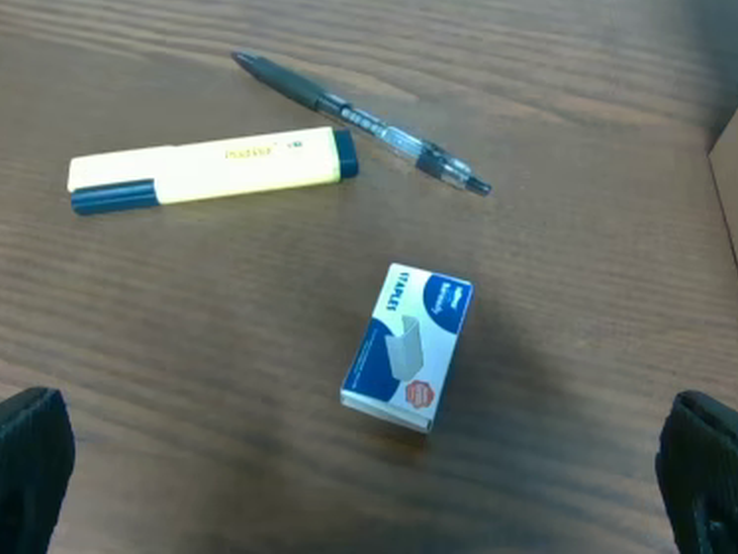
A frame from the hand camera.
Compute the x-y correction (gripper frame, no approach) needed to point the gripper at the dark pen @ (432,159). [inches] Move the gripper 1.2 in right and 1.4 in down.
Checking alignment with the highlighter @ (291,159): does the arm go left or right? The answer is left.
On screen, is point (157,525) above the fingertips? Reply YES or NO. NO.
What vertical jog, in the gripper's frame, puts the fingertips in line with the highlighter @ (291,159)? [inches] It's 1.2 in down.
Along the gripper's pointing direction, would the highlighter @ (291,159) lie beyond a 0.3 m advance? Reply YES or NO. NO
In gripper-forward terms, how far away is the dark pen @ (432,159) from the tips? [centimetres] 18.7 cm in the pointing direction.
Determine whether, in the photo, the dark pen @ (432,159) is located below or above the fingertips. In the photo, the dark pen @ (432,159) is above the fingertips.
